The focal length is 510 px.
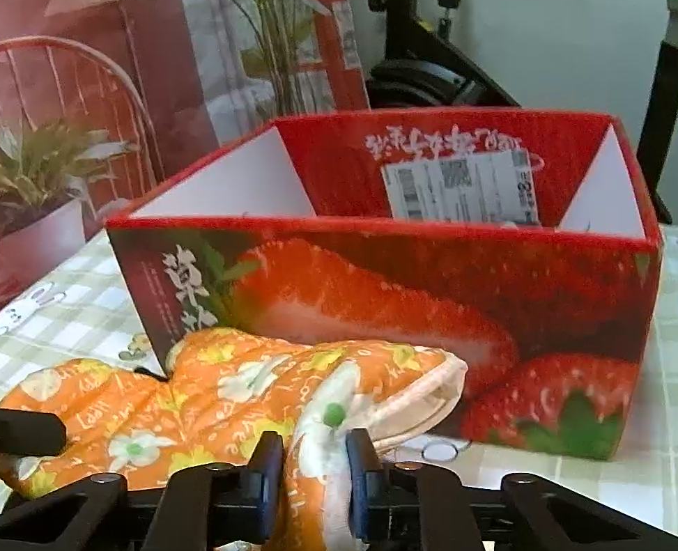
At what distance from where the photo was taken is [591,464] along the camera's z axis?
9.28 inches

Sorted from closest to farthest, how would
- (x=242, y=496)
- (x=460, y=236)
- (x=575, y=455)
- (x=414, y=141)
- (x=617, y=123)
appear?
(x=242, y=496) → (x=460, y=236) → (x=575, y=455) → (x=617, y=123) → (x=414, y=141)

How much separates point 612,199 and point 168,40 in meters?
0.680

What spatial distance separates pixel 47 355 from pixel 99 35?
46.8 cm

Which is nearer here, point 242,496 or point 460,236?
point 242,496

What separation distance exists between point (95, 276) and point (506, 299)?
0.473 m

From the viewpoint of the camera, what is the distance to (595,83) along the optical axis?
107.1 centimetres

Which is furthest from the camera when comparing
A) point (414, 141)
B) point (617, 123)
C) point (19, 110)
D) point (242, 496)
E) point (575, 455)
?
point (19, 110)

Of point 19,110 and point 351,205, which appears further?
point 19,110

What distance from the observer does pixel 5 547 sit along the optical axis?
0.180 feet

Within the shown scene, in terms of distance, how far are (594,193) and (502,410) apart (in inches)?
6.95

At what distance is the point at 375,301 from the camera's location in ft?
0.799

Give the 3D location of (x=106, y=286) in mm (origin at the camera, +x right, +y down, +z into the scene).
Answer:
(-244, 9, 512)

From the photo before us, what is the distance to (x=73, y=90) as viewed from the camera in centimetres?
61.4

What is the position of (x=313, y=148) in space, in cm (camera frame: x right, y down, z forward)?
(-2.2, -11.6, 46.5)

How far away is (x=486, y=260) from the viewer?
208mm

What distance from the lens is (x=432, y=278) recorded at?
0.224 metres

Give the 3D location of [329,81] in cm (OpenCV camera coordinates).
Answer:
(-1.5, -38.3, 97.7)

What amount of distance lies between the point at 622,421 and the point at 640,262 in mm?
87

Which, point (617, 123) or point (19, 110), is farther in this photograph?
point (19, 110)

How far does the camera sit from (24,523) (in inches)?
2.55

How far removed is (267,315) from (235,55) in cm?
67.6

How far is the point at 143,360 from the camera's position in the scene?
0.387 meters
